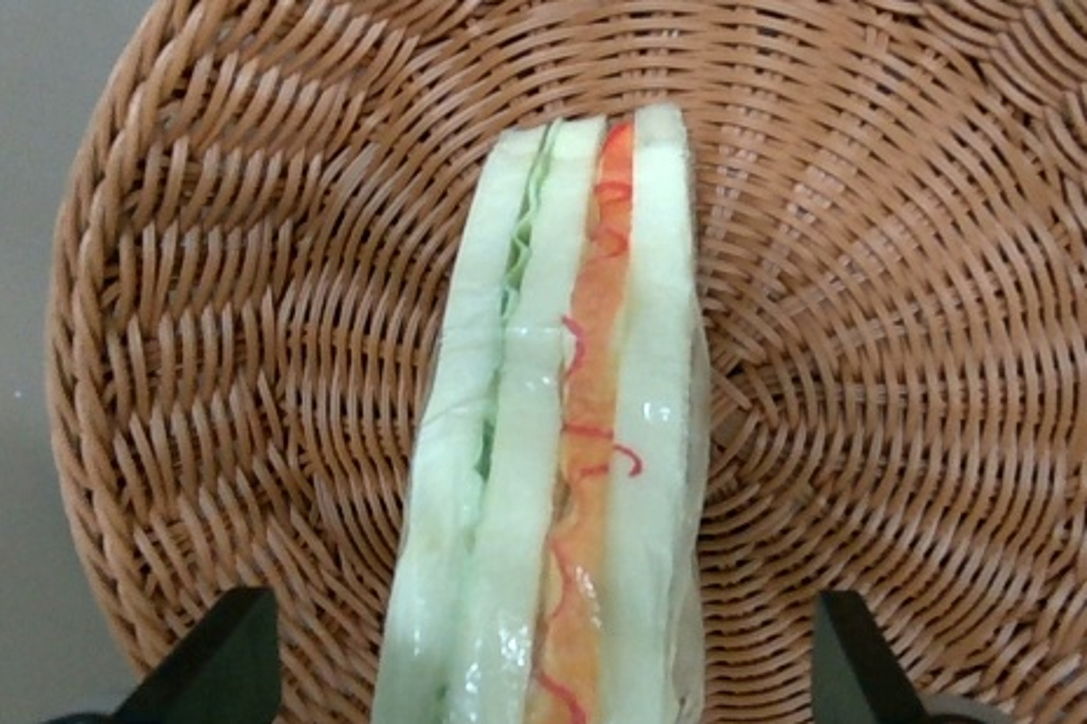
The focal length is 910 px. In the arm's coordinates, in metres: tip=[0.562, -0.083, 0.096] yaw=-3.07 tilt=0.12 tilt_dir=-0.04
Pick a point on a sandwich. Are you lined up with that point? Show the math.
Sandwich: at (556, 488)
Going straight down, the gripper lands at: (552, 603)
Gap right in the picture ~ 0.002 m
Gap up in the picture ~ 0.021 m
Picture right, in the arm's axes = (cos(yaw), sin(yaw)) = (cos(-3.07), sin(-3.07)) = (-0.997, -0.072)
Picture up, in the arm's axes = (-sin(yaw), cos(yaw)) = (0.072, -0.997)
Move = gap right * picture right + gap up * picture up = 0.002 * (-0.997, -0.072) + 0.021 * (0.072, -0.997) = (0.000, -0.021) m
Target = tip + move = (0.562, -0.083) + (0.000, -0.021) = (0.562, -0.104) m
Distance to move = sqrt(0.000**2 + (-0.021)**2) = 0.021 m
Lined up (within 0.02 m)? 0.021 >= 0.02, so no
